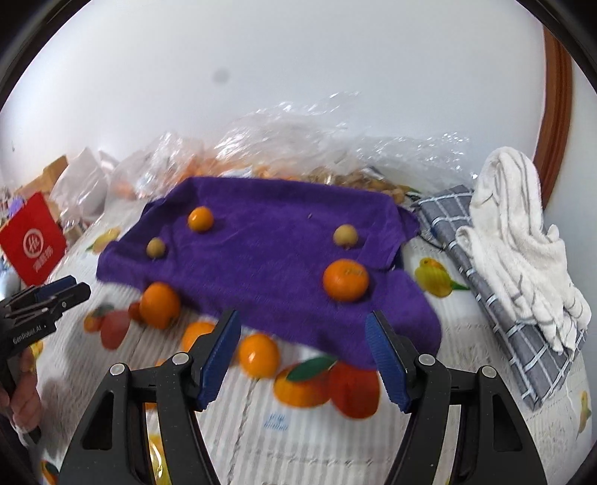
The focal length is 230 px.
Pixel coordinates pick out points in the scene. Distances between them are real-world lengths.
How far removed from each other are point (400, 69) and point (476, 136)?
199 mm

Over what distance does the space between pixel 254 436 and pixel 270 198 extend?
0.299 m

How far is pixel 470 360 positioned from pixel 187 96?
0.623m

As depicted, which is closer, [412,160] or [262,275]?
[262,275]

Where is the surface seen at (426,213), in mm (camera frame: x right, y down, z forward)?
(175, -42, 281)

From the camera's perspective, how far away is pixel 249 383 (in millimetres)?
153

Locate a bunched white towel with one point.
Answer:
(515, 239)

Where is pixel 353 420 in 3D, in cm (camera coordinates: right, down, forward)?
(4.0, 12.9, 12.9)

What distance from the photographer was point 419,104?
0.323m

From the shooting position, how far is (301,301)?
0.685ft

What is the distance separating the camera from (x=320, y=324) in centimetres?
16.6

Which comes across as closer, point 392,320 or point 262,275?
point 392,320

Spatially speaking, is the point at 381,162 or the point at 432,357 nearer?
the point at 432,357

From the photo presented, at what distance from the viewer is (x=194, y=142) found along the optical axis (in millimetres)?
391

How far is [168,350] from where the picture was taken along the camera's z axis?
0.170 meters

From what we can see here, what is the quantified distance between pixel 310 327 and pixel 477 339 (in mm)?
174

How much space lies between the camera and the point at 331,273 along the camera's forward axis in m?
0.202

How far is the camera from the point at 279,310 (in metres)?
0.170
